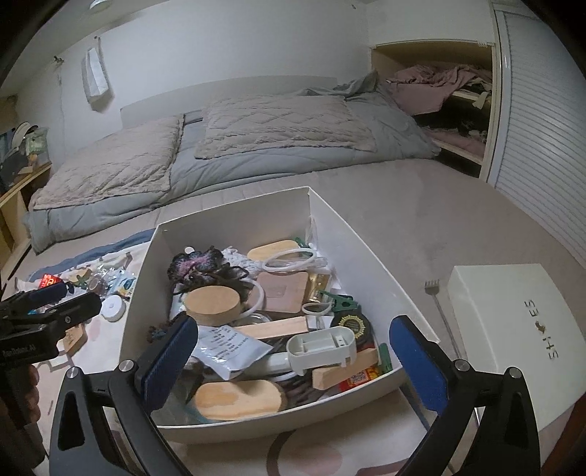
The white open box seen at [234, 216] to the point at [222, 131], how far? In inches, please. 20.8
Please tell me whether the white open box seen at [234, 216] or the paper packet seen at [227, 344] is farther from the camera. white open box
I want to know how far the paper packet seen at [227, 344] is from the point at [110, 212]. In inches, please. 28.8
